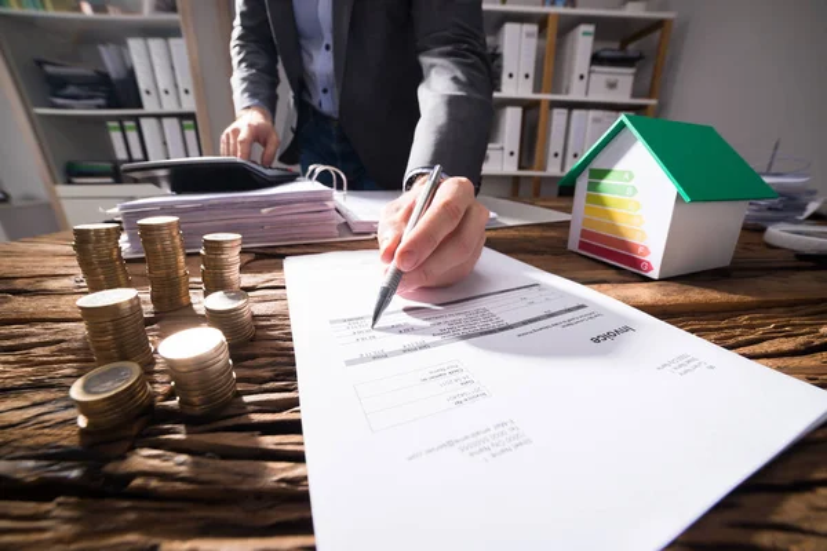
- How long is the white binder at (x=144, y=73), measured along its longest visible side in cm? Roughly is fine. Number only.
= 29
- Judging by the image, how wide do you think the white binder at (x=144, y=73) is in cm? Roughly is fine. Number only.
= 7
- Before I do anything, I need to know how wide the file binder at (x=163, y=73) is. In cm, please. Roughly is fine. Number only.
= 7
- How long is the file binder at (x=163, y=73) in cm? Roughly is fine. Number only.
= 29
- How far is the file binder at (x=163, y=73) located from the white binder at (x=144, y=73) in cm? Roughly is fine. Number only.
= 8
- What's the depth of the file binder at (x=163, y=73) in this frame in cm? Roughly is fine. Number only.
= 169
